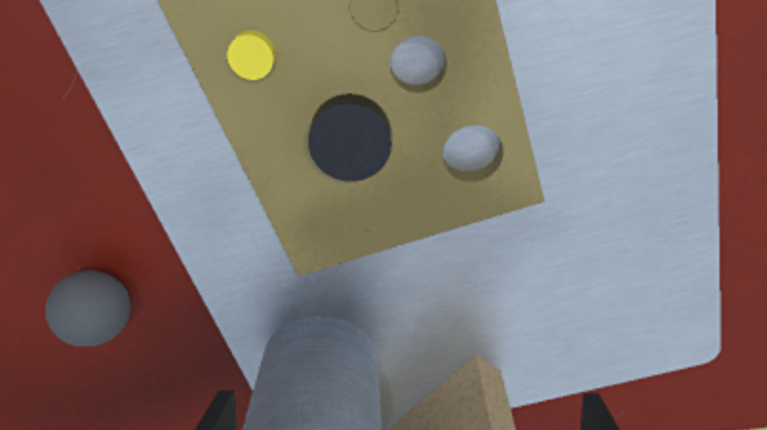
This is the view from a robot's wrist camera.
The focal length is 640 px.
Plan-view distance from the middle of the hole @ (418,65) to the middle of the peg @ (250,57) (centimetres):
8
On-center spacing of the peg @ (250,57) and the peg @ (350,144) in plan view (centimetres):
6
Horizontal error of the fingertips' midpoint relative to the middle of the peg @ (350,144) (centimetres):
3
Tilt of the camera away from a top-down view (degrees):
29
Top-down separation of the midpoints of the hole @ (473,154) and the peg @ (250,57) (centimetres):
12
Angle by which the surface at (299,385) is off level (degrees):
88
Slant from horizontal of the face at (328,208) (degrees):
0
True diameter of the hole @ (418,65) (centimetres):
3
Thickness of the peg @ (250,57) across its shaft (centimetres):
2
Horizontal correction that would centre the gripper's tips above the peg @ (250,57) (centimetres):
7
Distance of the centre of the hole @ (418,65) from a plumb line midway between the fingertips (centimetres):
2
